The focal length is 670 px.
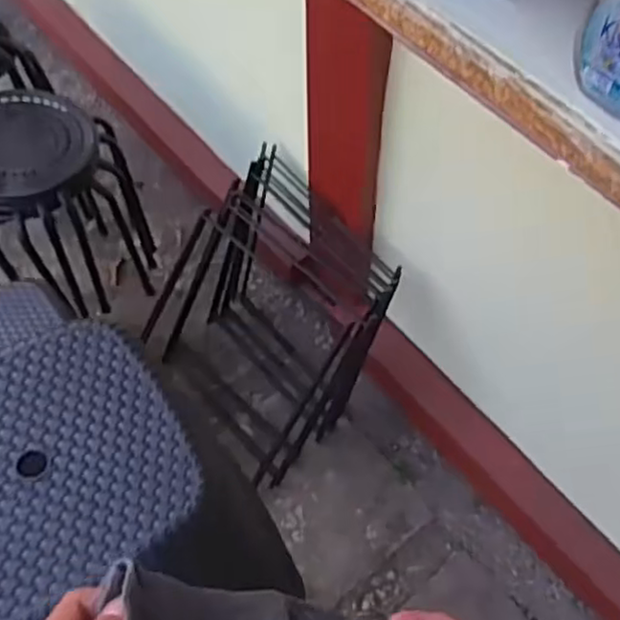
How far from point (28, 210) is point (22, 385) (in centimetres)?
82.4

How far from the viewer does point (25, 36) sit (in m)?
2.430

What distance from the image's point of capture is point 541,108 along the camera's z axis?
1.430ft

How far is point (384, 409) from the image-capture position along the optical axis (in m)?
1.624

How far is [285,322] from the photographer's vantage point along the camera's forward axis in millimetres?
1836

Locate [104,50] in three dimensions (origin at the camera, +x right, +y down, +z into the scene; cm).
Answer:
(-63.1, -82.7, 226.0)

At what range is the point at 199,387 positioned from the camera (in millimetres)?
1676

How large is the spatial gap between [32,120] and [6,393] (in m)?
0.947

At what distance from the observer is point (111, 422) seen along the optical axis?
669mm

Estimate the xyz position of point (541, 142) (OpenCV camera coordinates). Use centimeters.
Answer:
(16.3, -11.8, 44.9)

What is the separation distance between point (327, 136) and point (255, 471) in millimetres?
763

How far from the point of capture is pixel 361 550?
4.961ft

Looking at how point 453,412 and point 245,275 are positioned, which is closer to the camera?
point 453,412

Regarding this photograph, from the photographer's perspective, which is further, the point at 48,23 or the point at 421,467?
the point at 48,23

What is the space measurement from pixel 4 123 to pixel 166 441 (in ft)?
3.439

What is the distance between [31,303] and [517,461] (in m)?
1.011

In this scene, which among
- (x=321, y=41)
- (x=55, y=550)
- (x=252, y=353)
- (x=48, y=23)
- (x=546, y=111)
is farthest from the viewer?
(x=48, y=23)

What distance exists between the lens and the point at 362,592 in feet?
4.638

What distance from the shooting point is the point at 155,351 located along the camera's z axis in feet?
5.584

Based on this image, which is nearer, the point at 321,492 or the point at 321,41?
the point at 321,41

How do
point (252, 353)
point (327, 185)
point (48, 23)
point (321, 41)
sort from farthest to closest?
point (48, 23) > point (252, 353) > point (327, 185) > point (321, 41)

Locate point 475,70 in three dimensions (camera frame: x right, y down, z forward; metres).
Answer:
(0.121, -0.173, 0.470)

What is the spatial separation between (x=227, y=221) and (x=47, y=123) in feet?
1.317
